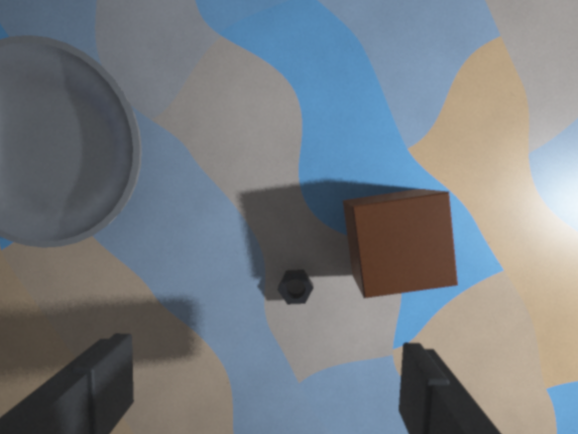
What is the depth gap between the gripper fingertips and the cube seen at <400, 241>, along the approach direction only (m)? It's 0.029 m.
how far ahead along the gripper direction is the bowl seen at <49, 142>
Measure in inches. The bowl seen at <49, 142> is 2.6 in ahead.
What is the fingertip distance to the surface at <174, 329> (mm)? It's 91 mm.
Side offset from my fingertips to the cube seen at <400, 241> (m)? That's 0.054 m right.
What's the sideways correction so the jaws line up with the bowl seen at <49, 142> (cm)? Around 11.3 cm left.
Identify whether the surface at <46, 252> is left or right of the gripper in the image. Looks like left.
